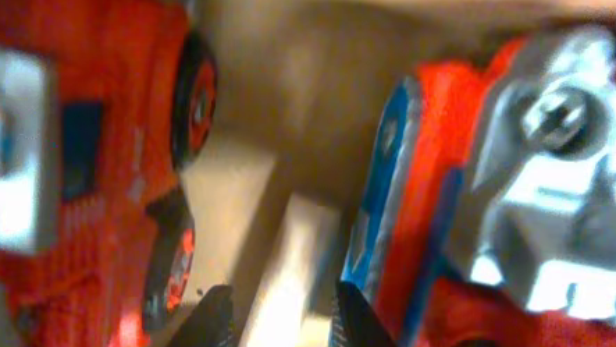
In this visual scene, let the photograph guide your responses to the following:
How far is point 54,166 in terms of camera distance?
0.065m

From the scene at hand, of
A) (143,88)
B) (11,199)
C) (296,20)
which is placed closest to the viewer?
(11,199)

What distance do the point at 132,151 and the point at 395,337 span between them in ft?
0.217

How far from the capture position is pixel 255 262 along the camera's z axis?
0.135 m

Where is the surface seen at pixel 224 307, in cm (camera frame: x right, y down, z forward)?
(-1.6, 2.5, 8.6)

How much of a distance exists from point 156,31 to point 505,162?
6.8cm

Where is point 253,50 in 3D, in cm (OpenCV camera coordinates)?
(-1.5, -3.3, 12.1)

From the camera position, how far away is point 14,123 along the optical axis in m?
0.059

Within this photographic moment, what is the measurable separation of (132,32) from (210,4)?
0.042m

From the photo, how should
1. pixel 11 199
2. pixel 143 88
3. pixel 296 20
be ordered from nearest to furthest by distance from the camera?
pixel 11 199, pixel 143 88, pixel 296 20

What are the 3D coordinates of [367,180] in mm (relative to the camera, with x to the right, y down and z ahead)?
(16, 2, 125)

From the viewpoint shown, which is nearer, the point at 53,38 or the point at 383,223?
the point at 53,38

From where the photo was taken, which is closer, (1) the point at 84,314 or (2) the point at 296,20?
(1) the point at 84,314

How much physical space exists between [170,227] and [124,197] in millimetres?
25

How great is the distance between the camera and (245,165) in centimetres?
12.8

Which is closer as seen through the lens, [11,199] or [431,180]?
[11,199]

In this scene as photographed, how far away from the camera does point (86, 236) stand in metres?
0.079

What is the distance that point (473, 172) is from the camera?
7.9 cm

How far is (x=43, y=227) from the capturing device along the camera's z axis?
64mm

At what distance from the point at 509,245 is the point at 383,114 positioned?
0.058 meters

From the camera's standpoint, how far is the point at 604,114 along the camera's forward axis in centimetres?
6.9

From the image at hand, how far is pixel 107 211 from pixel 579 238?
7.9 centimetres

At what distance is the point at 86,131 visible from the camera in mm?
72
